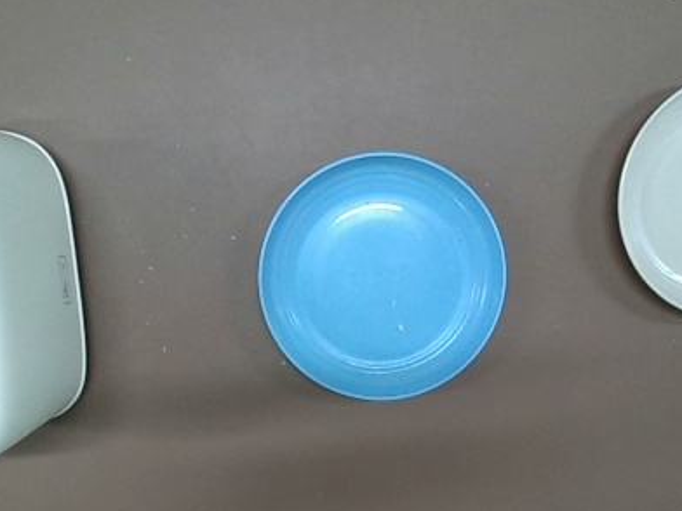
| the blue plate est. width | 7.8 in |
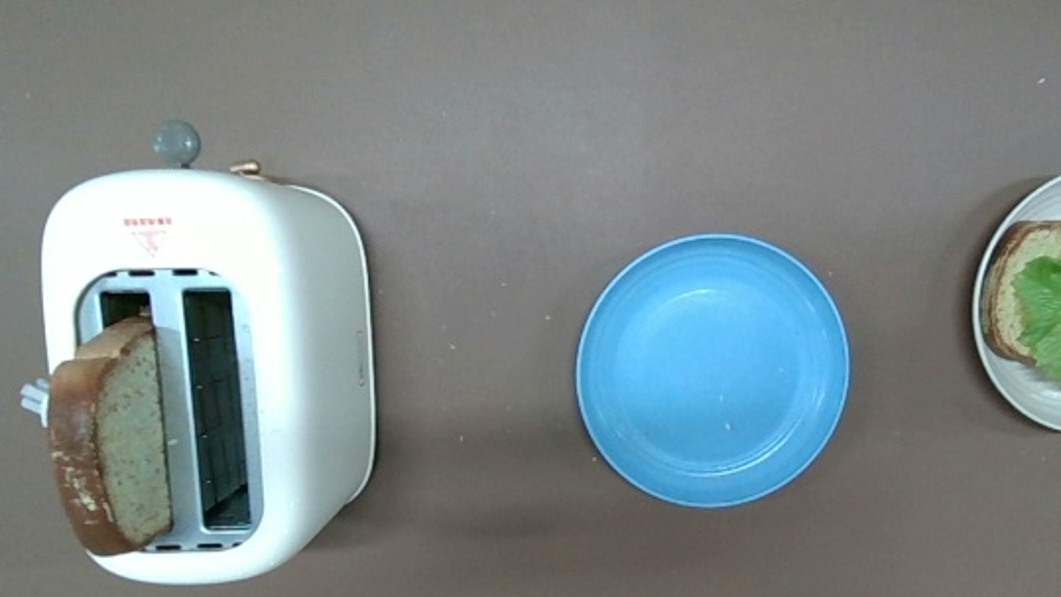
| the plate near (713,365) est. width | 7.8 in |
